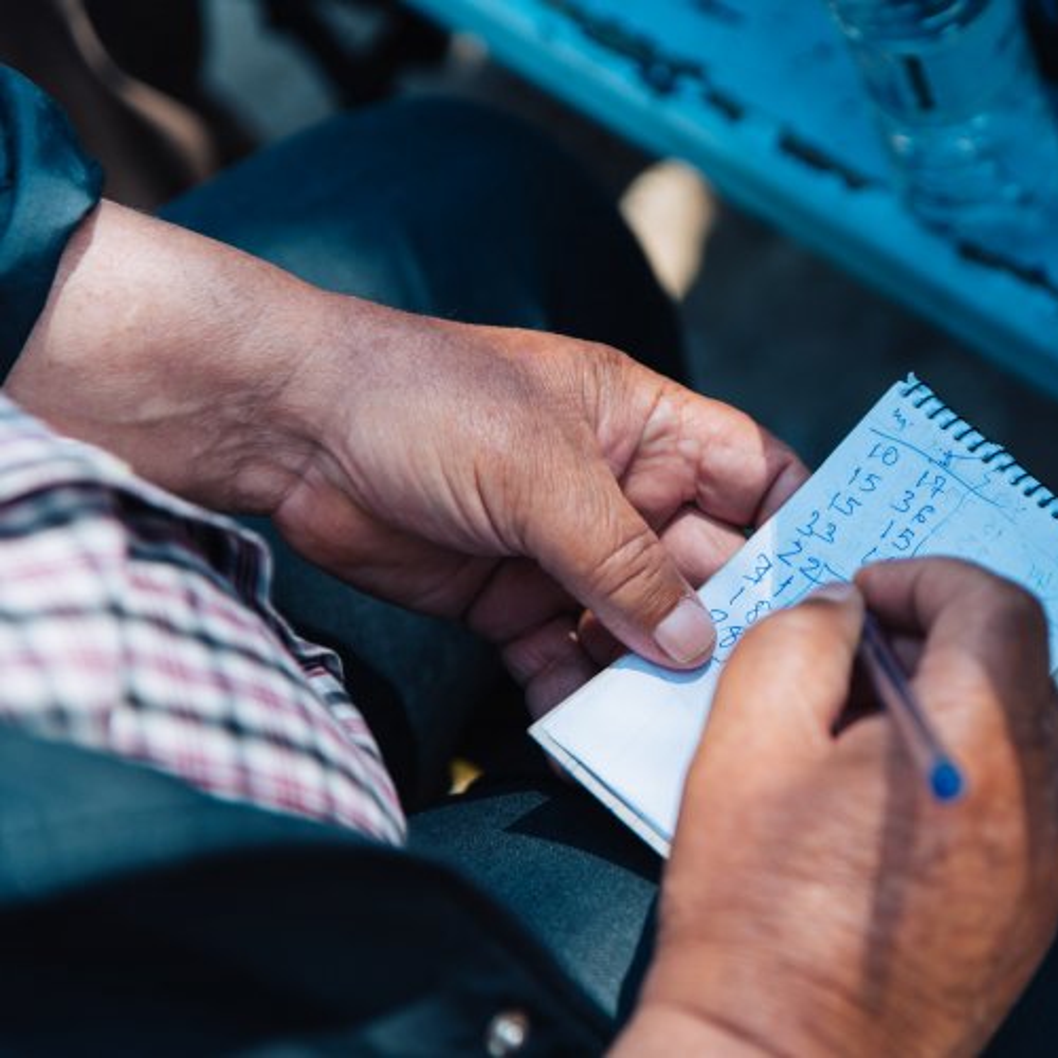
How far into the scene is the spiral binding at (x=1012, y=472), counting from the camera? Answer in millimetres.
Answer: 625
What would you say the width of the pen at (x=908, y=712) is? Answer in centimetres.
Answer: 0.6
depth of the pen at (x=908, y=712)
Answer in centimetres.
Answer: 54.9
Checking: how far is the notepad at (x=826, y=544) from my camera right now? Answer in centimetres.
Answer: 63.4
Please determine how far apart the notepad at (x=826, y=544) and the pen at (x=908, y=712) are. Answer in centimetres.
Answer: 9.4
